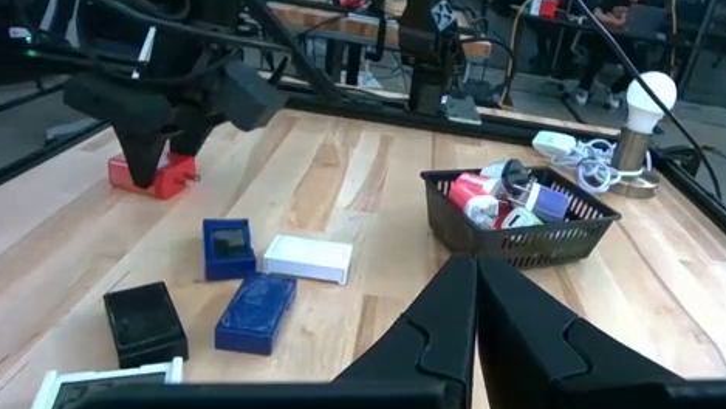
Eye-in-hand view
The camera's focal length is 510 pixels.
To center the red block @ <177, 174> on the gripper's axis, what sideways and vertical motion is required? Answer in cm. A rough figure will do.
Move the gripper 25 centimetres left and 9 centimetres down.

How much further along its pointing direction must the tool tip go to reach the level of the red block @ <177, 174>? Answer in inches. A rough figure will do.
About 14 inches along the axis.

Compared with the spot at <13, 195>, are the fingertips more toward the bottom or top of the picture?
The fingertips are closer to the bottom edge than the spot at <13, 195>.

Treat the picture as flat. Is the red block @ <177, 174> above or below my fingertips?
The red block @ <177, 174> appears above the fingertips in the picture.

